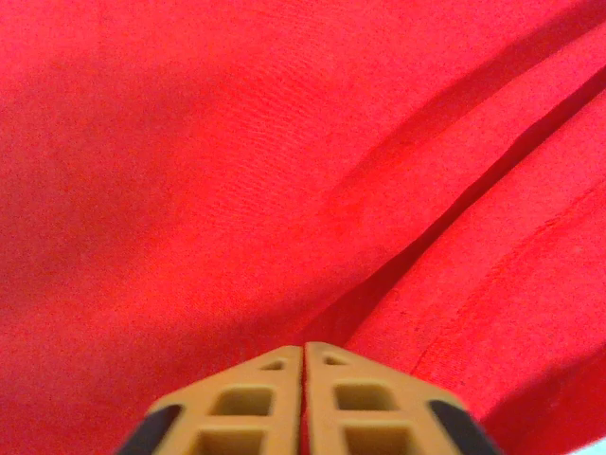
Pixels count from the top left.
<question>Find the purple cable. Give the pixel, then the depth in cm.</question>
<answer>Purple cable not found.</answer>
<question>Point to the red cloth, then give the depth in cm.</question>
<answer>(237, 171), 12.5 cm</answer>
